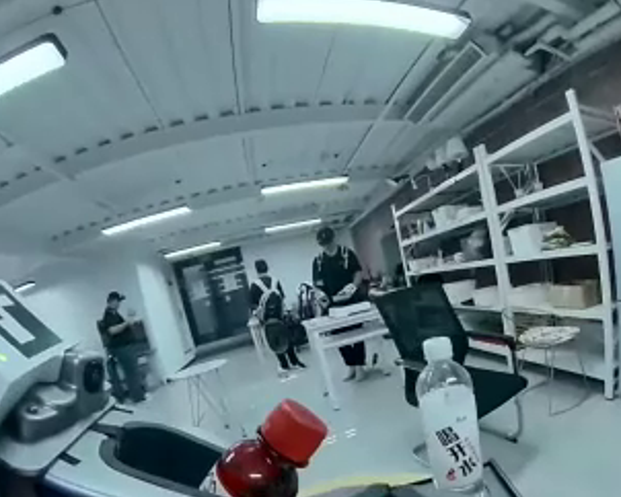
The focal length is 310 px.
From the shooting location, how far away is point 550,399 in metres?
1.505

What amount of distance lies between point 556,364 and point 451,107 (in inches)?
103.87

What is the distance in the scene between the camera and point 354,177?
17.564 ft

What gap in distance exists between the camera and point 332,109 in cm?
329.9

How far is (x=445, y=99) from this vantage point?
2811 millimetres

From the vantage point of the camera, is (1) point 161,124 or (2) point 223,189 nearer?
(1) point 161,124

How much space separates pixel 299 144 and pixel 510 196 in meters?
2.654

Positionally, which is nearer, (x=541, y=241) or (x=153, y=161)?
(x=541, y=241)

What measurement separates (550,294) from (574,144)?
127.9 cm

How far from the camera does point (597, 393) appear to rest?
135.2 cm

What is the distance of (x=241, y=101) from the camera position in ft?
9.888

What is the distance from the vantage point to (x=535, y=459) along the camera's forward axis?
3.442 feet

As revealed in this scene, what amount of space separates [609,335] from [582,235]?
1070 mm

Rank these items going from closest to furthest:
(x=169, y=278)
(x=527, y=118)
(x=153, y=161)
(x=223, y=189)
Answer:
(x=527, y=118) < (x=153, y=161) < (x=223, y=189) < (x=169, y=278)

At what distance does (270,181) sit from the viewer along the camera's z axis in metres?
5.307

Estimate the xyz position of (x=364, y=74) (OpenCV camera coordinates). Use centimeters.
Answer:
(43.8, -164.7, 286.4)

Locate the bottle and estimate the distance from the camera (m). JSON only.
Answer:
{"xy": [268, 448], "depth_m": 0.135}

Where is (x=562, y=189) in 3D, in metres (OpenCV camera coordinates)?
(1.579, -0.481, 1.645)
